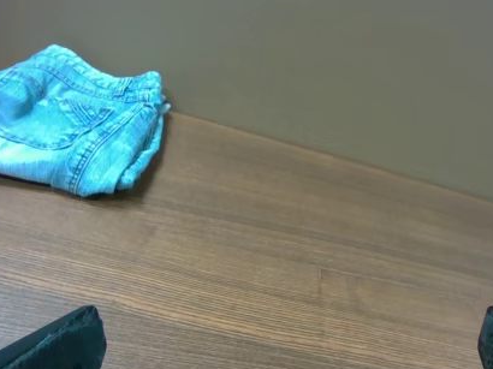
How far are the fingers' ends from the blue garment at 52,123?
Approx. 43.6 cm.
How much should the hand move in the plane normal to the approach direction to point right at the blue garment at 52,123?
26.7 cm to the left, 5.0 cm down.
